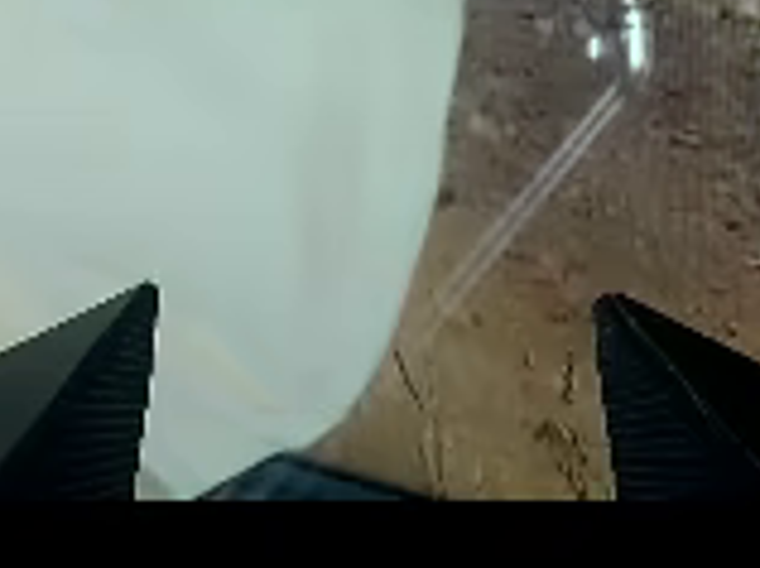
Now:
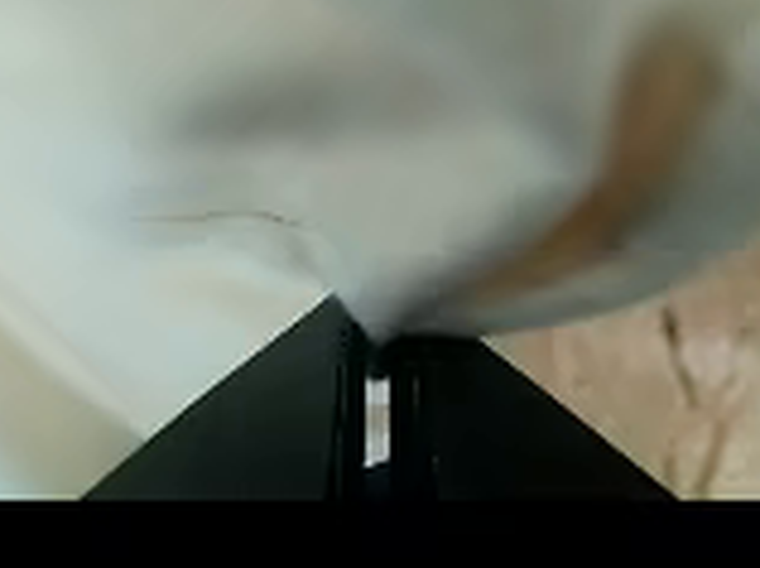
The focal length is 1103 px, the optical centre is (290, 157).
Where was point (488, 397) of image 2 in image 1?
on the gripper
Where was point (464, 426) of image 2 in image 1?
on the gripper
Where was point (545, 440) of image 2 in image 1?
on the gripper
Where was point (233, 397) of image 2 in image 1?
on the gripper
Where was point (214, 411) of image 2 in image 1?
on the gripper
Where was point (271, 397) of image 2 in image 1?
on the gripper
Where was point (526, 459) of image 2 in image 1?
on the gripper
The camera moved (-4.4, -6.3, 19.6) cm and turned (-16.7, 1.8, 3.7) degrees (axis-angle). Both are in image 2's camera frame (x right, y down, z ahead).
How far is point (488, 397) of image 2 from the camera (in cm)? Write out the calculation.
Match in image 1: it moves with the camera, so can't triangulate
Estimated depth ≈ 12.2 cm
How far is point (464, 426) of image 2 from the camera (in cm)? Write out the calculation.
Match in image 1: it moves with the camera, so can't triangulate
Estimated depth ≈ 11.5 cm
